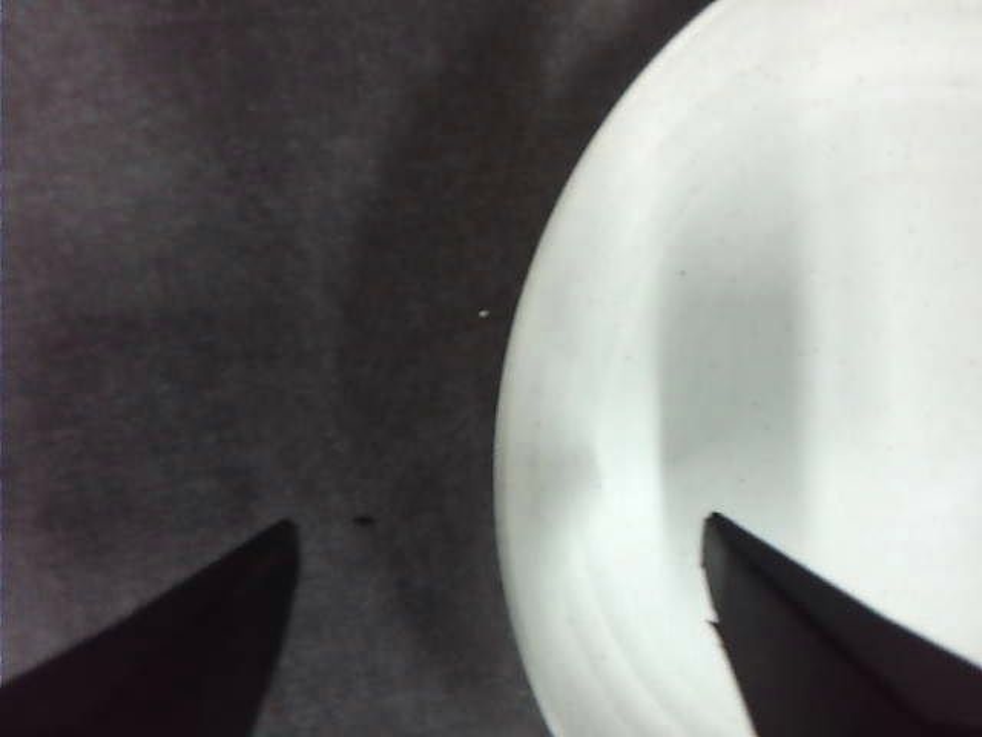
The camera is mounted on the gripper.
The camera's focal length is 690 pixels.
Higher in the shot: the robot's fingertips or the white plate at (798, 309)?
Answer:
In the shot, the white plate at (798, 309) appears higher than the robot's fingertips.
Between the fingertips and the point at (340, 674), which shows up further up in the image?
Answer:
In the image, the fingertips appear further up.
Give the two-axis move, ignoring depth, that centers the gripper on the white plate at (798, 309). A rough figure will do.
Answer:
6 centimetres to the right and 3 centimetres up should do it.
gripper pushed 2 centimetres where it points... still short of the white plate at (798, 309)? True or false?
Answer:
true
